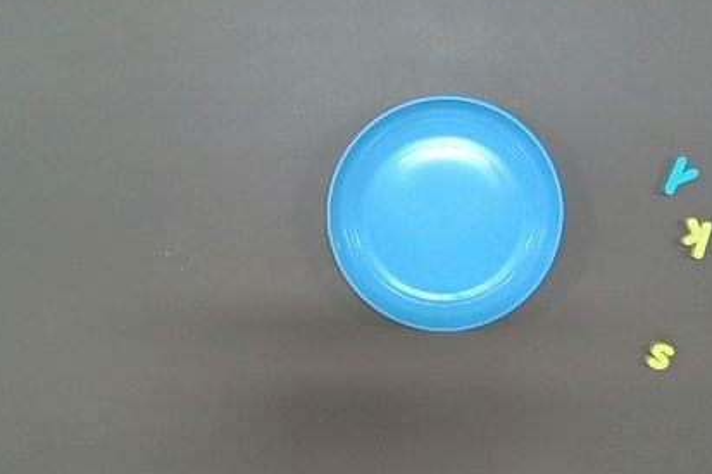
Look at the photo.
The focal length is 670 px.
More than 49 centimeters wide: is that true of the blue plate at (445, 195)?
No.

